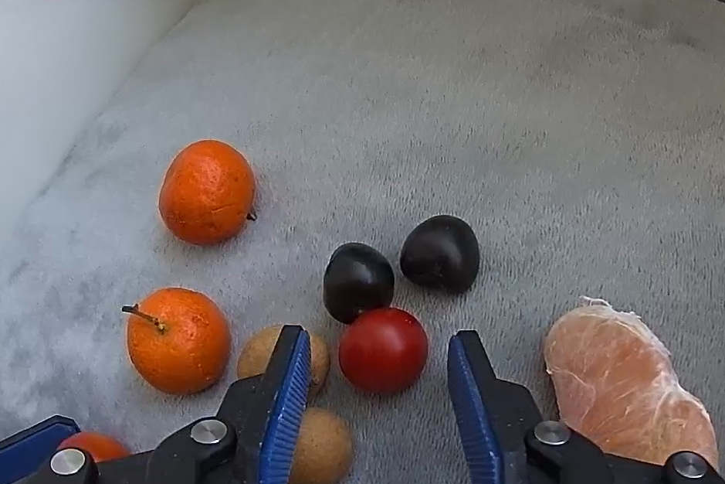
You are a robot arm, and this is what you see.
Which one would be bigger if you held them side by side, the small red tomato at <381, 352> or the orange at <209, 182>?
a) the orange
b) the small red tomato
a
Which horizontal direction in the frame leads the small red tomato at <381, 352> to the orange at <209, 182>?
a) left
b) right
a
To bring the orange at <209, 182> over to the small red tomato at <381, 352>, does the robot need to move it down or up in the image?
a) down
b) up
a
